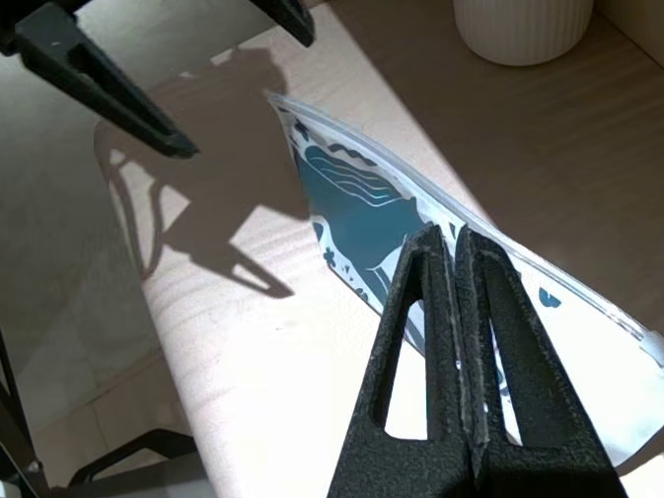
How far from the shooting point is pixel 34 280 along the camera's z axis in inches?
61.03

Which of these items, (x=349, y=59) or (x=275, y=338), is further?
(x=349, y=59)

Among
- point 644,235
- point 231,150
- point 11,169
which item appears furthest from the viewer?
point 11,169

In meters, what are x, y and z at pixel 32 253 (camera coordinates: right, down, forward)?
(-0.709, 0.014, 1.599)

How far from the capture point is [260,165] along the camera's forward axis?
0.442 metres

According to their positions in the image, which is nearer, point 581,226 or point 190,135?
point 581,226

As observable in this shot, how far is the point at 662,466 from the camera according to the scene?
0.892 ft

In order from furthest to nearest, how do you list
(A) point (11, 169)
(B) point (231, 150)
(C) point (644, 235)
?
(A) point (11, 169) > (B) point (231, 150) > (C) point (644, 235)

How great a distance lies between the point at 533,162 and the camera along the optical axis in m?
0.383

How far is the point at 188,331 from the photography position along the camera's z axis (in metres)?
0.382

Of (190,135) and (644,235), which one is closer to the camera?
(644,235)

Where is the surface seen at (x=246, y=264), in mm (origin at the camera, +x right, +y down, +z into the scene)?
(-51, 10, 398)

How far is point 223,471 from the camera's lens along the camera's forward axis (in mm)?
327

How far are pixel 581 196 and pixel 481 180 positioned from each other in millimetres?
60

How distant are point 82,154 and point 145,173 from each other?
54.39 inches

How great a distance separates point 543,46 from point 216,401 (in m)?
0.299

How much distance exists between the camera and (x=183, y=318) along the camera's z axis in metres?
0.389

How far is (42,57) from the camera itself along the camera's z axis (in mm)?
251

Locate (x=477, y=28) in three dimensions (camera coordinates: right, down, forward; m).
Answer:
(0.096, -0.146, 0.416)

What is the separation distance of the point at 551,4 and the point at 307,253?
0.214 m

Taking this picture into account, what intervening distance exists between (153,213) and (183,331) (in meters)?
0.102

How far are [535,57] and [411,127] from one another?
94 mm

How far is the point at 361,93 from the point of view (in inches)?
17.86
